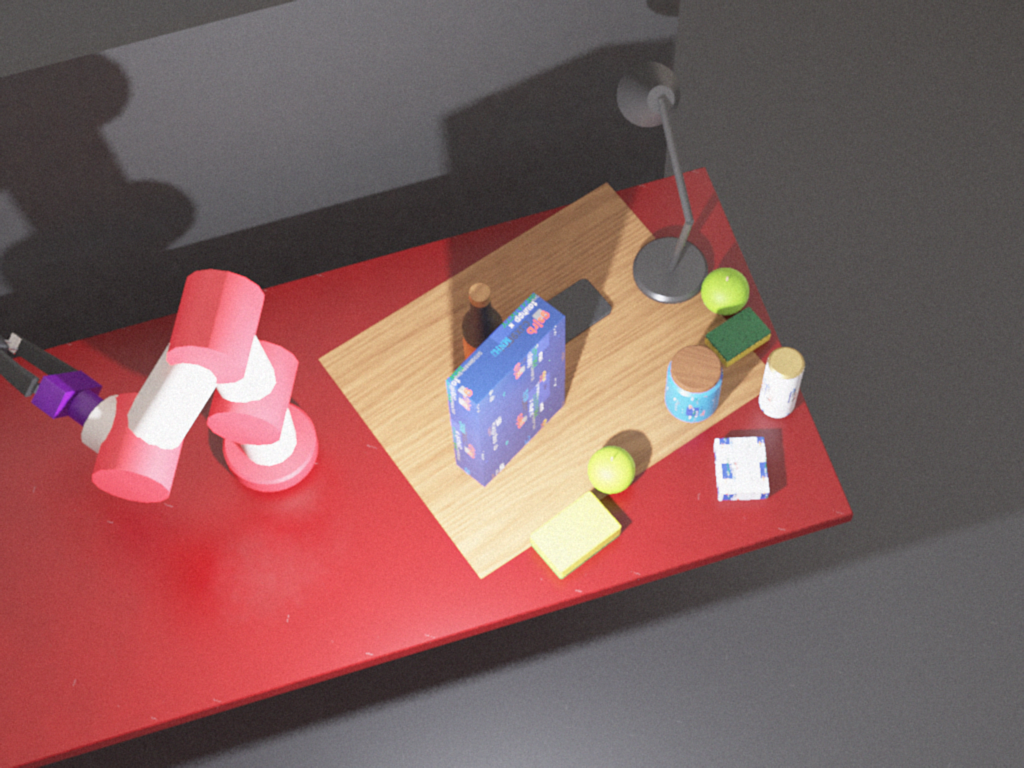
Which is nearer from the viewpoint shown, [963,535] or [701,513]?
[701,513]

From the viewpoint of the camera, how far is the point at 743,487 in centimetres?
269.1

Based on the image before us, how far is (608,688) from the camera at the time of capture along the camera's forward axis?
3.220 m

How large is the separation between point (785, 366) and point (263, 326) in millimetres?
806

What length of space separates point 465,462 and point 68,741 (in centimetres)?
68.2

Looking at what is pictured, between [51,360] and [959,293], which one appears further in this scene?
[959,293]

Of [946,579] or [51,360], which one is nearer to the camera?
[51,360]

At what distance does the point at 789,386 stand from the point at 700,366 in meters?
0.131

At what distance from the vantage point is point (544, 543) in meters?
2.652

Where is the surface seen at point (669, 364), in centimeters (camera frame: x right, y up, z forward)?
(23.1, 2.9, 271.5)

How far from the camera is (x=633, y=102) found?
269.9 cm

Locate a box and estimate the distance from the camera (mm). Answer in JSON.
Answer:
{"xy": [507, 389], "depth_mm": 2540}

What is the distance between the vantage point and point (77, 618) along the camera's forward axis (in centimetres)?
265.4

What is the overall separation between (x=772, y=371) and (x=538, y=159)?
0.695 metres

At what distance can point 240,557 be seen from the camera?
2.690m

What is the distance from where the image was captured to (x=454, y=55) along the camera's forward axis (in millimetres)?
2828

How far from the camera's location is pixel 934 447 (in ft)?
11.195

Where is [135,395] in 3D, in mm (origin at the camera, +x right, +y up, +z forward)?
(-505, -15, 2483)

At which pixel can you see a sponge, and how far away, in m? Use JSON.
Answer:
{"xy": [737, 336], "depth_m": 2.806}
